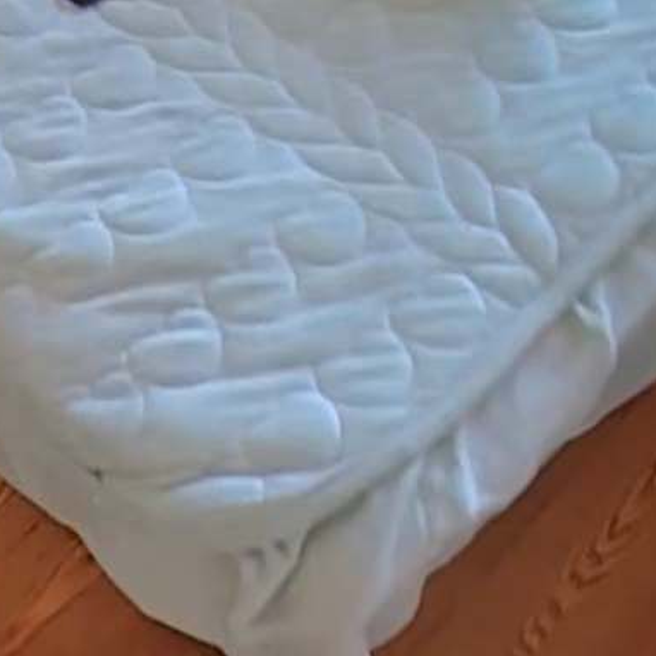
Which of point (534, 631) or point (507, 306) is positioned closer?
point (507, 306)

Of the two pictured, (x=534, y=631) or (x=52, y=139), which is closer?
(x=52, y=139)

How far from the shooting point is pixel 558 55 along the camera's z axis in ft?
1.92

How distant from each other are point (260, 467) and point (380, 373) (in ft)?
0.22

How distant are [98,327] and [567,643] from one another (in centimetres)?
57.1

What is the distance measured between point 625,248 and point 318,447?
0.568 feet

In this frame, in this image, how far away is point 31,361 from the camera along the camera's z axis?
0.51m

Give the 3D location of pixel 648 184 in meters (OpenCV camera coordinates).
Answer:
(0.148, -0.066, 0.556)

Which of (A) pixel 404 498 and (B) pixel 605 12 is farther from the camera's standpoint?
(B) pixel 605 12

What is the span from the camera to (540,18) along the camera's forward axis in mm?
593

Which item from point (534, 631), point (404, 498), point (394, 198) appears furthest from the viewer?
point (534, 631)

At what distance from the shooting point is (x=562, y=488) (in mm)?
966

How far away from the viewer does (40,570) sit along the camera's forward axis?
0.91 meters

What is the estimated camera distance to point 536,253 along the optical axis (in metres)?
0.54

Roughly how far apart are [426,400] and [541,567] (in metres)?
0.49

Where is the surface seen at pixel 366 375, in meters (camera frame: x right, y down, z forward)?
(0.016, 0.021, 0.507)

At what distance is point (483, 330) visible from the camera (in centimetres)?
52.0

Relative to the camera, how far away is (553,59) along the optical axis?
584 millimetres

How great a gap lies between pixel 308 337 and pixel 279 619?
4.83 inches

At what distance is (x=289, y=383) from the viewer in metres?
0.50

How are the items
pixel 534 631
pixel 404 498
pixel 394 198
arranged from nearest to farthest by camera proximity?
pixel 404 498, pixel 394 198, pixel 534 631

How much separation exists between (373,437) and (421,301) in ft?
0.22

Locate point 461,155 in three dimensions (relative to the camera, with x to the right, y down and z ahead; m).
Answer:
(0.062, -0.080, 0.557)
